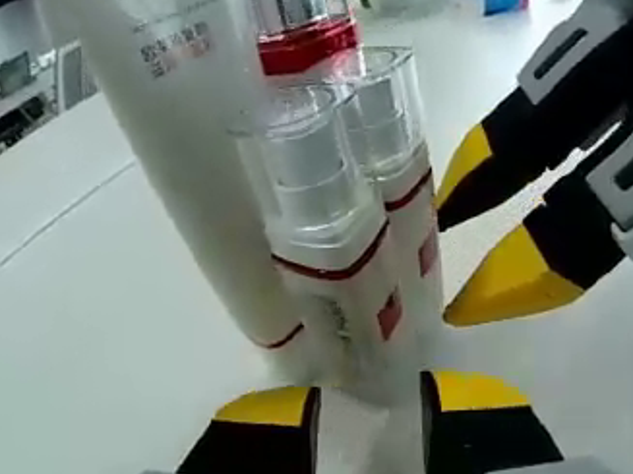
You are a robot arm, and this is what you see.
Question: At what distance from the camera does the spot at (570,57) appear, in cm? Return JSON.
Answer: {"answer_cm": 11.1}

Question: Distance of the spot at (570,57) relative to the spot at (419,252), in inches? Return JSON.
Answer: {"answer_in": 3.4}

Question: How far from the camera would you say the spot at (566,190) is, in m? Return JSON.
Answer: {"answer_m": 0.100}

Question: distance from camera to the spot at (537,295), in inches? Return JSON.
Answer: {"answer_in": 4.1}

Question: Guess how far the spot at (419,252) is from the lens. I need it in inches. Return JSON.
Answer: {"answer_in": 5.3}

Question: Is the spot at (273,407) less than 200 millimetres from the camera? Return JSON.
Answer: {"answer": true}

